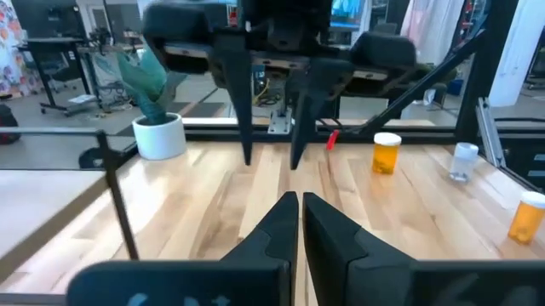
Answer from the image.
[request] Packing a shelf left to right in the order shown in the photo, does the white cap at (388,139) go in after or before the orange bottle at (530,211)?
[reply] before
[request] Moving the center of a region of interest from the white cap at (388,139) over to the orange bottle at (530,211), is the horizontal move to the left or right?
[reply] right
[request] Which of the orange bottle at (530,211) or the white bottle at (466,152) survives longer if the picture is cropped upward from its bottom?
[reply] the white bottle
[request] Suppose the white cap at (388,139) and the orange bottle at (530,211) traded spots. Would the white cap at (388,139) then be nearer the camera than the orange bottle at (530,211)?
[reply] yes
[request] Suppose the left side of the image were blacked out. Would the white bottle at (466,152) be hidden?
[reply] no
